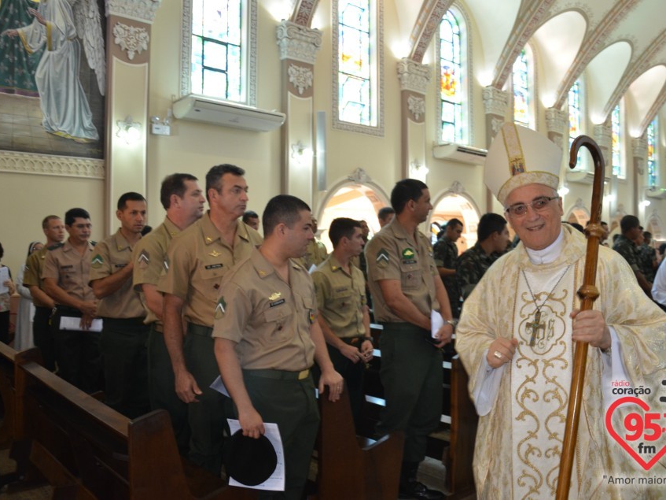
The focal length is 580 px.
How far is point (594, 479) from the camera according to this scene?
1.65m

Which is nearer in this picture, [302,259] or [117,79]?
[302,259]

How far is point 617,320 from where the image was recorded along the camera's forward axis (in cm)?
168

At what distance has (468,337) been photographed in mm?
1913

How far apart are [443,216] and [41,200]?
10.2 m

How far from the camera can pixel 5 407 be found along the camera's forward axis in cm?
368

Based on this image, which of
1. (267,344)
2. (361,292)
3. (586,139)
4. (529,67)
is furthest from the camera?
(529,67)

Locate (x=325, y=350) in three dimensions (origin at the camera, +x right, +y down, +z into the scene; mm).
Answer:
(-33, 419, 2421)

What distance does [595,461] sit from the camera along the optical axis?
166 cm

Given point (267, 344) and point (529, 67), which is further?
point (529, 67)

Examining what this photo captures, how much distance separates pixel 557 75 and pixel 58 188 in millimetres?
11557

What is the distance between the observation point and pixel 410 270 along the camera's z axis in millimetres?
3135

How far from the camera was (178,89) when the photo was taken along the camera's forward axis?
27.1 ft

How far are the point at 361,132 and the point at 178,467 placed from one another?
8929 mm

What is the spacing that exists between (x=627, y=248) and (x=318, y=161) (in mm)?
5194

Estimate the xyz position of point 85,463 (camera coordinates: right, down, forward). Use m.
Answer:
(-1.01, 0.87, 2.37)

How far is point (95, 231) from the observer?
7543 mm

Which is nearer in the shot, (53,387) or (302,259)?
(53,387)

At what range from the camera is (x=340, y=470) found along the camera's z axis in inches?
96.9

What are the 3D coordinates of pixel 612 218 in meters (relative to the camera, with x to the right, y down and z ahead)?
(7.95, -0.90, 16.28)

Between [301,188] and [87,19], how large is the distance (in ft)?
12.4

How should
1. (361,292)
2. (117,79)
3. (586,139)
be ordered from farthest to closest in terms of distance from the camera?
(117,79), (361,292), (586,139)

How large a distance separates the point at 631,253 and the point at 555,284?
4.28 metres
